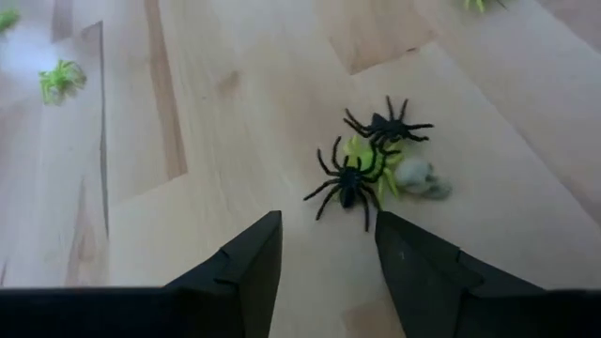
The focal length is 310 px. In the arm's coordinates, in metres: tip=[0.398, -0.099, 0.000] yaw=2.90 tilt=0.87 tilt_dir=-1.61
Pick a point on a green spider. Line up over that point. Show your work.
Green spider: pixel (61, 80)
Spot straight below the gripper: (333, 229)
Offset right in the image ~ -0.169 m
Offset up in the image ~ 0.109 m
Image right, in the arm's axes = (cos(yaw), sin(yaw)) = (cos(2.90), sin(2.90)) = (-0.971, 0.239)
Image up, in the arm's axes = (-sin(yaw), cos(yaw)) = (-0.239, -0.971)
Move = offset right * image right + offset up * image up = -0.169 * (-0.971, 0.239) + 0.109 * (-0.239, -0.971) = (0.138, -0.146) m
Target = tip + move = (0.398, -0.099) + (0.138, -0.146) = (0.536, -0.245) m
Length of the move = sqrt(0.138**2 + (-0.146)**2) = 0.201 m
Lined up before moving (within 0.02 m)? 0.201 >= 0.02, so no
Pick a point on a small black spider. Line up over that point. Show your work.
Small black spider: pixel (385, 130)
Spot straight below the gripper: (333, 229)
Offset right in the image ~ 0.024 m
Offset up in the image ~ 0.038 m
Image right, in the arm's axes = (cos(yaw), sin(yaw)) = (cos(2.90), sin(2.90)) = (-0.971, 0.239)
Image up, in the arm's axes = (-sin(yaw), cos(yaw)) = (-0.239, -0.971)
Move = offset right * image right + offset up * image up = 0.024 * (-0.971, 0.239) + 0.038 * (-0.239, -0.971) = (-0.032, -0.031) m
Target = tip + move = (0.398, -0.099) + (-0.032, -0.031) = (0.366, -0.130) m
Length of the move = sqrt((-0.032)**2 + (-0.031)**2) = 0.045 m
Lined up before moving (within 0.02 m)? 0.045 >= 0.02, so no
